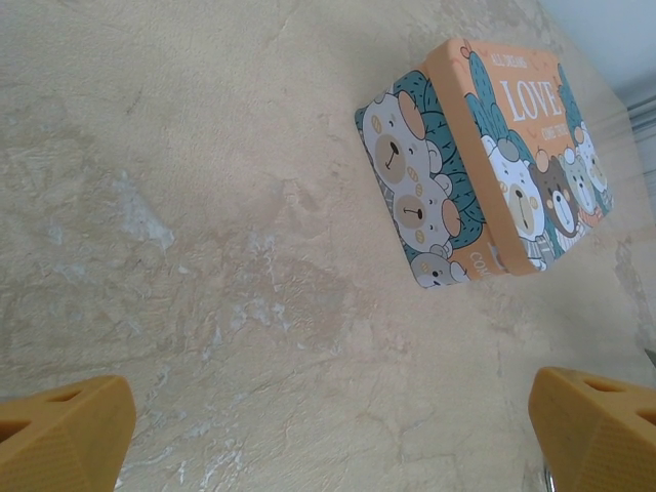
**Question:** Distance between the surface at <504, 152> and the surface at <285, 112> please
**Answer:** Around 11.8 cm.

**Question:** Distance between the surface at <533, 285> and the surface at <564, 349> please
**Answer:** Around 6.6 cm.

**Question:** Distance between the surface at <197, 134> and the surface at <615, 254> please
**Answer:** Around 54.3 cm.

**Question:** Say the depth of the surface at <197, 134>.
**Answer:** I'd estimate 18.3 cm.

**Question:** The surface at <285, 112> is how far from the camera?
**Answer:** I'd estimate 21.9 cm.

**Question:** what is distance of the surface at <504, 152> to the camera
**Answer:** That's 20.6 cm.

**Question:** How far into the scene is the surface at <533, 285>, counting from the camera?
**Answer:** Close to 34.9 cm.

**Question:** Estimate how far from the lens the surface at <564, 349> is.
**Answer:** Close to 35.6 cm.

